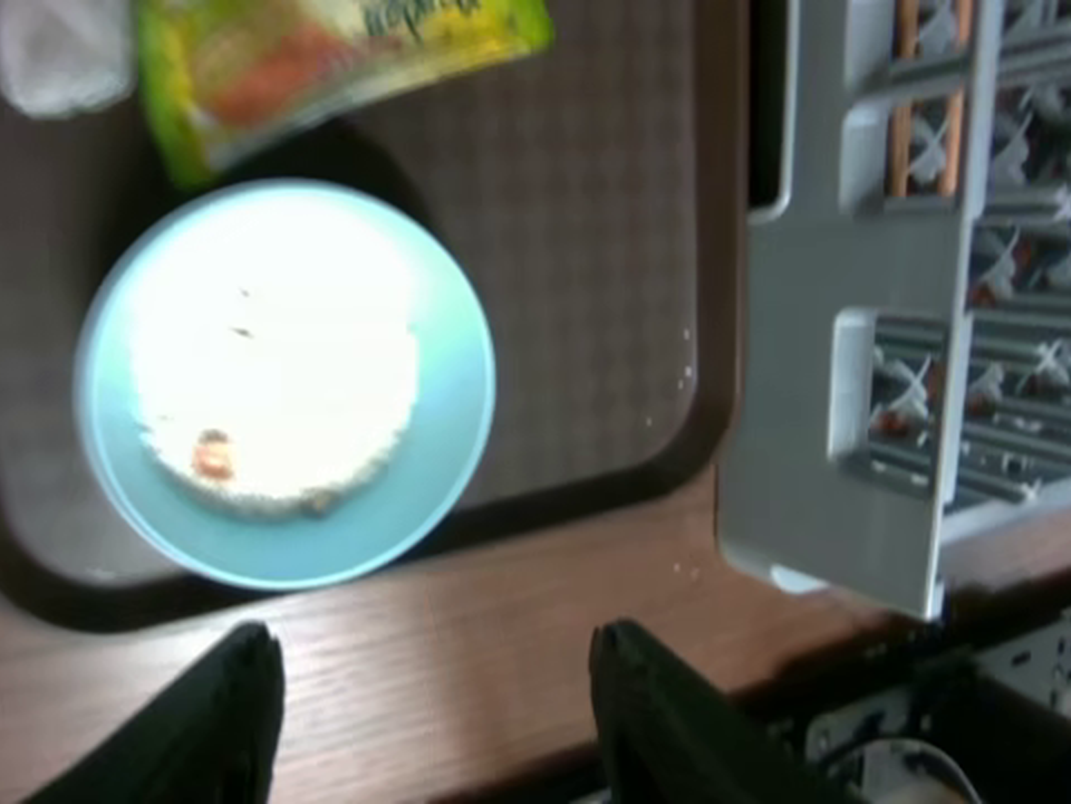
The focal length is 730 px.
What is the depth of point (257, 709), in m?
0.090
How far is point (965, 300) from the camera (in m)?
0.229
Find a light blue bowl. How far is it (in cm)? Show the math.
Position in the image: (286, 554)
Opposite edges: (76, 385), (494, 385)
Size in the image = 494 - 76 = 418 px
Real size: about 12.2 cm
Distance = focal length * real size / size in the image = 730 * 12.2 / 418 = 21.3 cm
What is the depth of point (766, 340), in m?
0.298
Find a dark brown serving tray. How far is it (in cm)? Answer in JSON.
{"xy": [565, 157], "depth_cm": 27.5}
